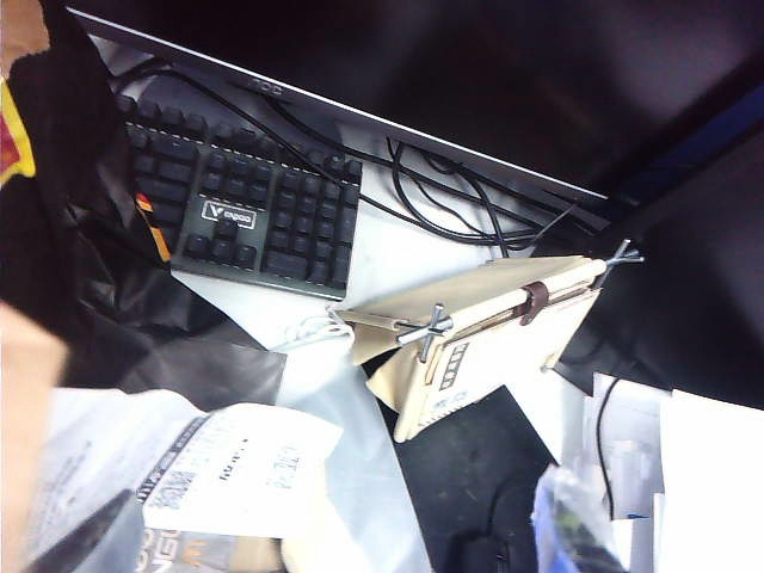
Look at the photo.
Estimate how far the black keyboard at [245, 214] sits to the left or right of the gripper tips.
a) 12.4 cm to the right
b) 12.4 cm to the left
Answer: b
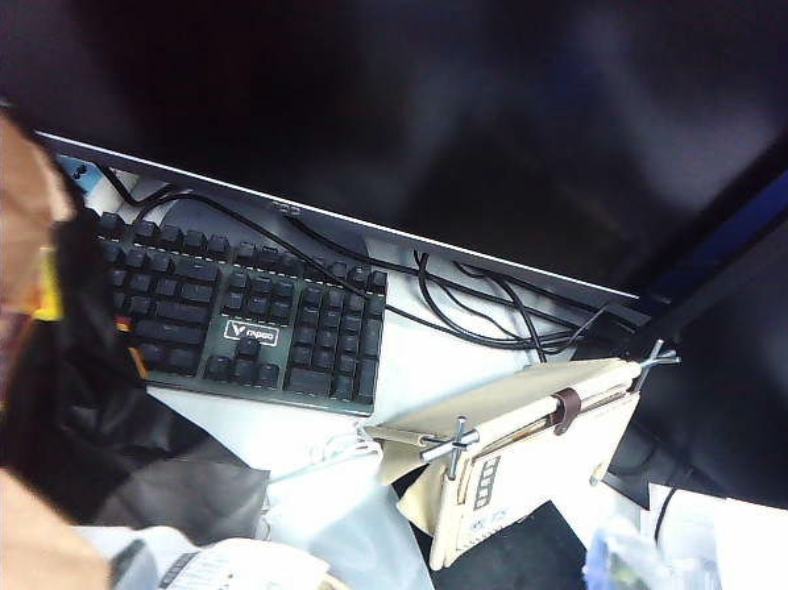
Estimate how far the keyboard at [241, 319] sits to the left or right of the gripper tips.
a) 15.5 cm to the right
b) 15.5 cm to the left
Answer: b
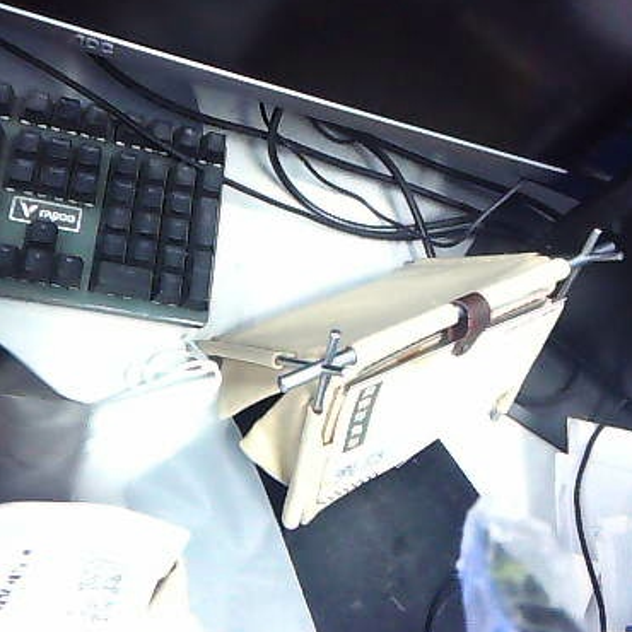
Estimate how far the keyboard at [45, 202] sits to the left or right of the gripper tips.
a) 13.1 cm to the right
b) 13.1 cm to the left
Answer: b
